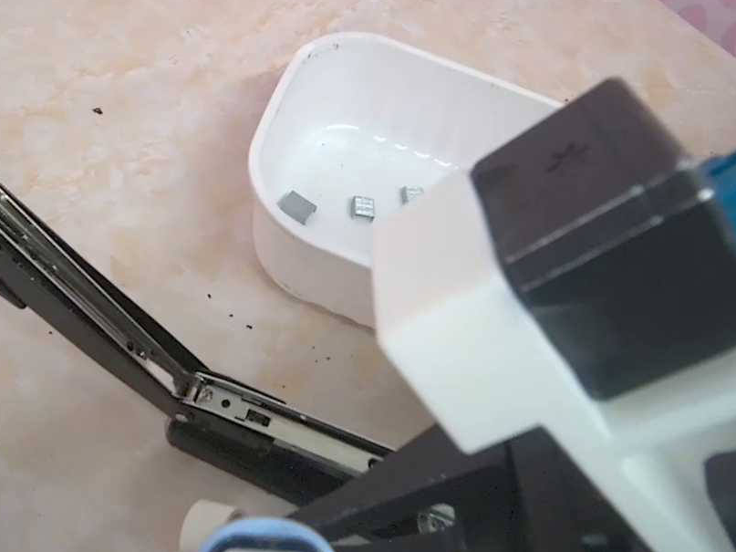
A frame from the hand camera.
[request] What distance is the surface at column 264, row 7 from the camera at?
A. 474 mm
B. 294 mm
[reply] A
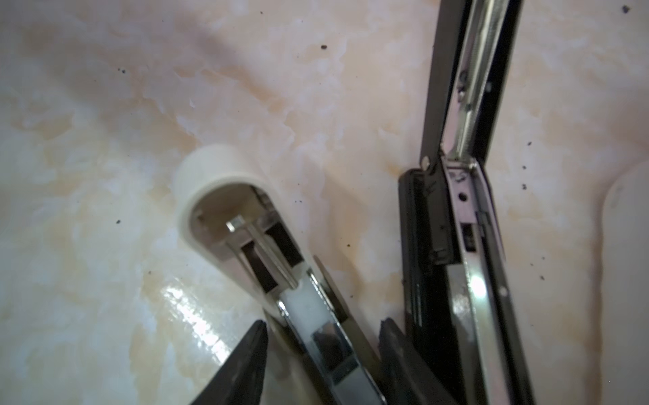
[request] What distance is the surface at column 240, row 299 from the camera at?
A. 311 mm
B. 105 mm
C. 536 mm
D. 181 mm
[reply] B
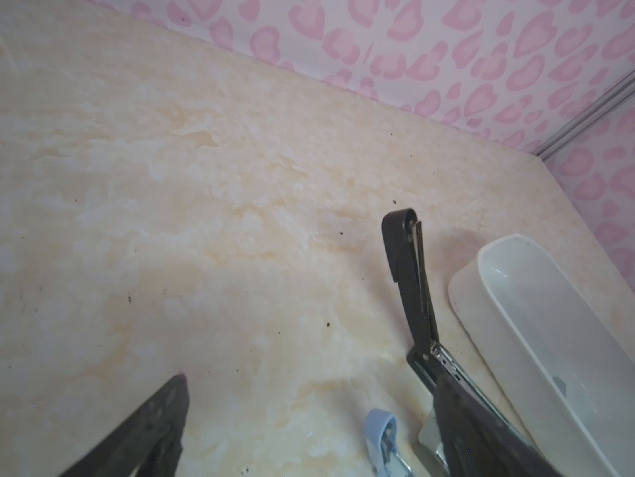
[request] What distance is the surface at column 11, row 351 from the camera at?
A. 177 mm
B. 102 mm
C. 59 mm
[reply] A
